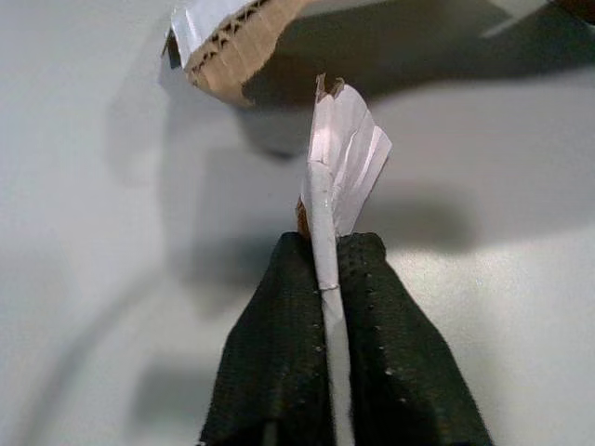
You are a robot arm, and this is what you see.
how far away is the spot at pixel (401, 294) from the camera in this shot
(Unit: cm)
6.7 centimetres

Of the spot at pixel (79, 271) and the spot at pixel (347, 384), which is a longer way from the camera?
the spot at pixel (79, 271)

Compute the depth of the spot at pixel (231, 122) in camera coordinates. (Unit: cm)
15.7 centimetres

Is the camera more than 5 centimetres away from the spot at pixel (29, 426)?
yes

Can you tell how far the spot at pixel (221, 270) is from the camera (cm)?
11.6 centimetres

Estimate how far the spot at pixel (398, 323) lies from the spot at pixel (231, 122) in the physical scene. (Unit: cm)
12.0 centimetres

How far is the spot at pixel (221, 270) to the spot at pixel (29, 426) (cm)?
6.2 centimetres

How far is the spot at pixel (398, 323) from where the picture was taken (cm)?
6.1 centimetres

